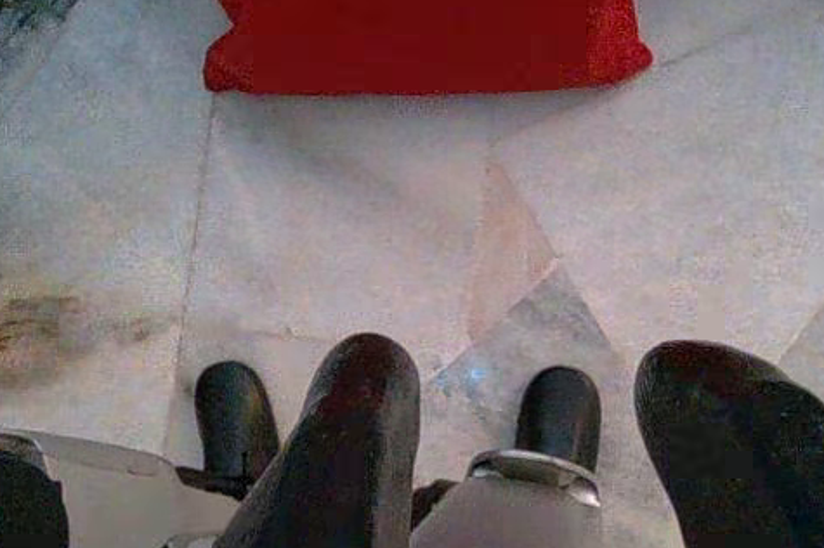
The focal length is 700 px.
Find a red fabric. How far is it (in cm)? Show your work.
Pixel: (340, 9)
Edge pixels: (224, 8), (632, 8)
Apparent span = 632 - 224 = 408 px
Actual span: about 32.3 cm
Distance from the camera = focal length * actual span / apparent span = 700 * 32.3 / 408 = 55.4 cm
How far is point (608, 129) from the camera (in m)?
0.621
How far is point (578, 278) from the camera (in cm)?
62.6
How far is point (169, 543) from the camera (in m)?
0.418
